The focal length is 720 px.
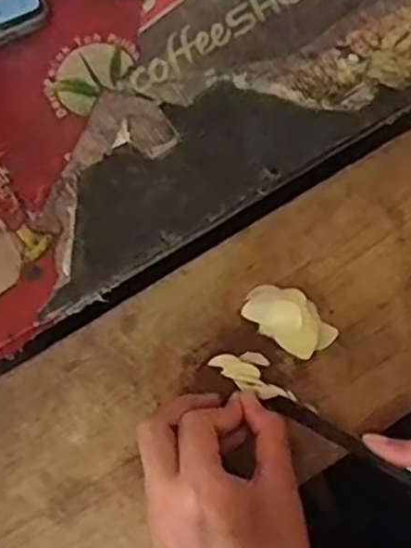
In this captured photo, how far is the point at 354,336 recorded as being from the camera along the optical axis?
0.43m

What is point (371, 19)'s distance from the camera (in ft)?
1.59

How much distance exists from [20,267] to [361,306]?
0.683 ft

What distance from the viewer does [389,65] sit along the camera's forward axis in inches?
18.55

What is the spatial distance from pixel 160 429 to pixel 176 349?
0.07 metres

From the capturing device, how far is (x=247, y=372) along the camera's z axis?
422 mm

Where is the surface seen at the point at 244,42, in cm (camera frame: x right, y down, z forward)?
(2.6, -15.1, 48.4)

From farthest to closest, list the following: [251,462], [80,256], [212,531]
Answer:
[80,256]
[251,462]
[212,531]

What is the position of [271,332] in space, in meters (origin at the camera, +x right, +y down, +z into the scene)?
(0.040, 0.035, 0.427)

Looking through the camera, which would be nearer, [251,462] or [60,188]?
[251,462]

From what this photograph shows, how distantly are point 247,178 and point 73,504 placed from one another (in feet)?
0.73

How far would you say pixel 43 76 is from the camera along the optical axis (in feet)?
1.61

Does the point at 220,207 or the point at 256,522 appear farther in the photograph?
the point at 220,207

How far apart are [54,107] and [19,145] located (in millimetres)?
34

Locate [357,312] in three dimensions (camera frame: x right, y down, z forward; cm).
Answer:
(9.3, 2.4, 43.5)

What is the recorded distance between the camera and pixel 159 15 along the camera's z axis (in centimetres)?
49.8

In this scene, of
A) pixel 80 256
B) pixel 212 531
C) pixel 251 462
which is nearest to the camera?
pixel 212 531

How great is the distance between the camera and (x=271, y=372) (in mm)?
425

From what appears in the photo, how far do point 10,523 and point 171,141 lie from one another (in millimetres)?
249

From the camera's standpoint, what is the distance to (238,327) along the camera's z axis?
43.6 cm

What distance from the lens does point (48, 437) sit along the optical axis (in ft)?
1.38

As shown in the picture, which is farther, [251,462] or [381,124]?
[381,124]
